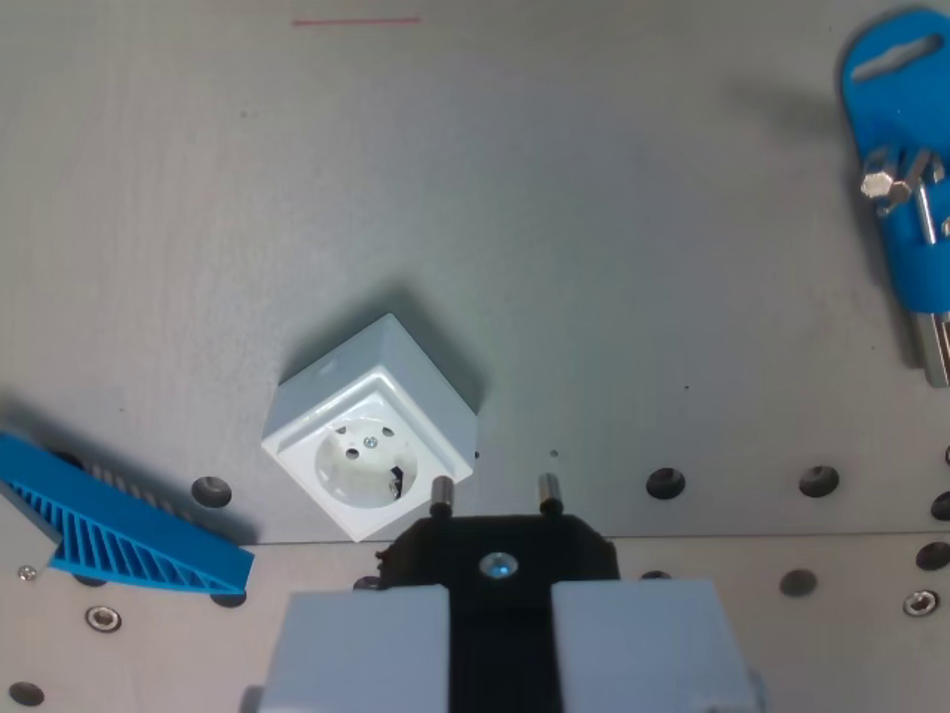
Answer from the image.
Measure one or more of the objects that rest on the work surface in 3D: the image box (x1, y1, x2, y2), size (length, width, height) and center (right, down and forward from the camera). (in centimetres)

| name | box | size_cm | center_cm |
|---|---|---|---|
| white power socket | [263, 315, 476, 541] | [6.1, 6.1, 5.0] | [-4.1, 2.6, 36.9] |

